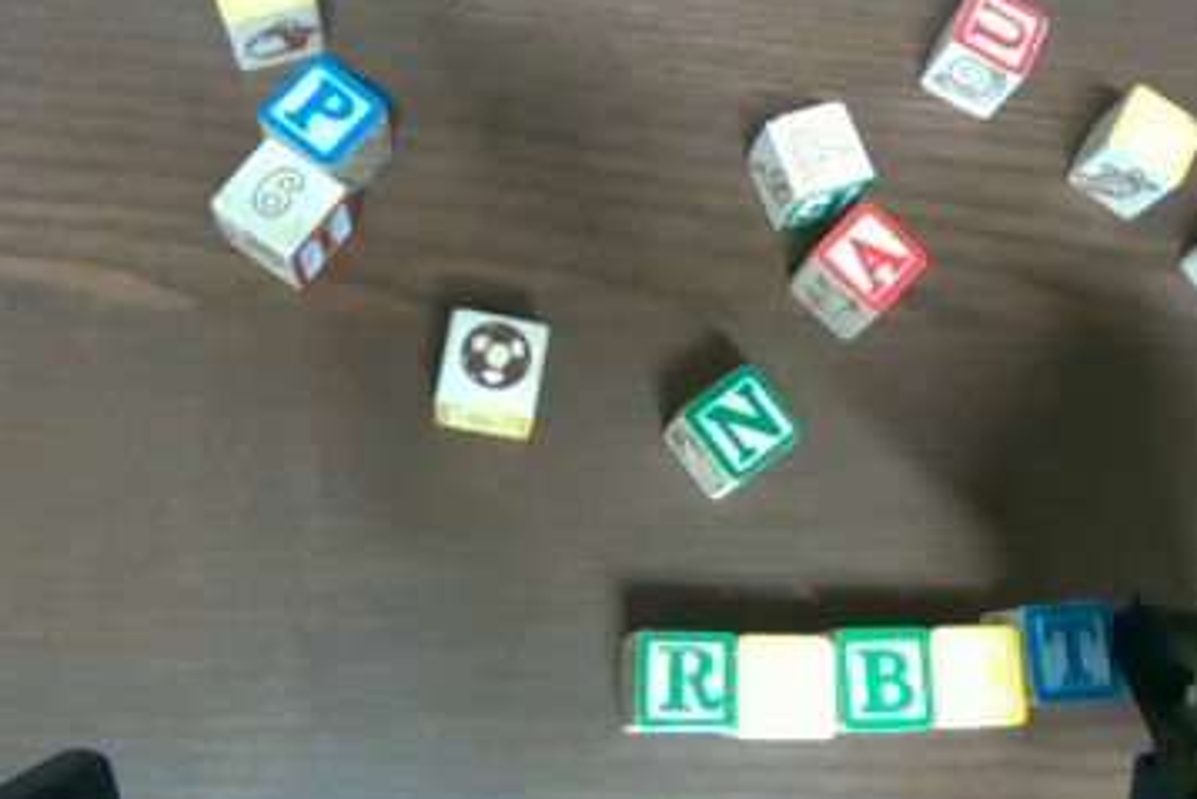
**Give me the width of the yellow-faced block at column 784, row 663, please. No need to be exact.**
Best guess: 1 inch.

